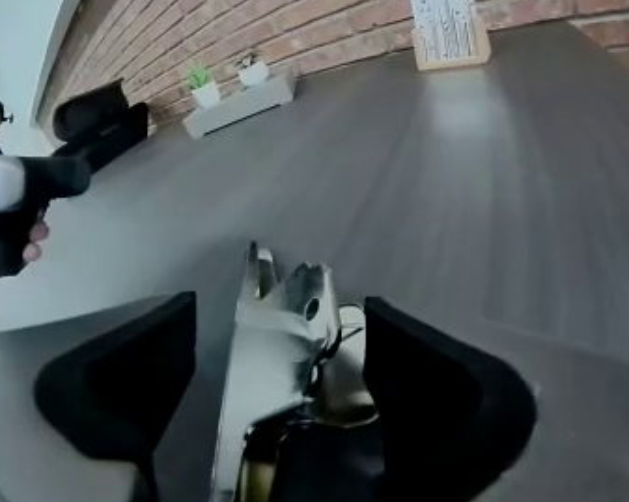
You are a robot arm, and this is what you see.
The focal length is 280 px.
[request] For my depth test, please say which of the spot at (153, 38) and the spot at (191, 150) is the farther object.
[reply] the spot at (153, 38)
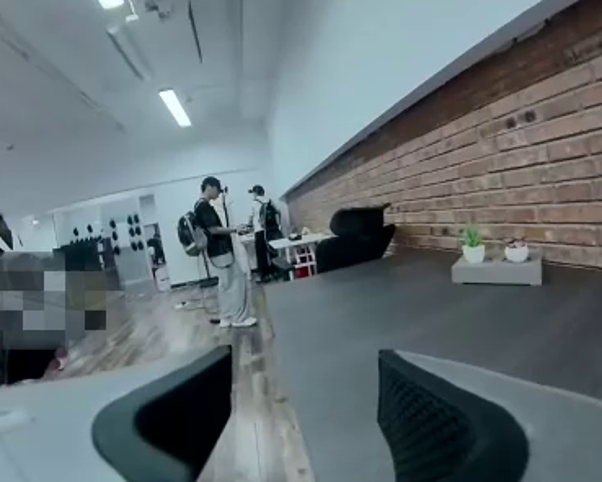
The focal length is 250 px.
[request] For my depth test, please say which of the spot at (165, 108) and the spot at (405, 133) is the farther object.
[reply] the spot at (165, 108)
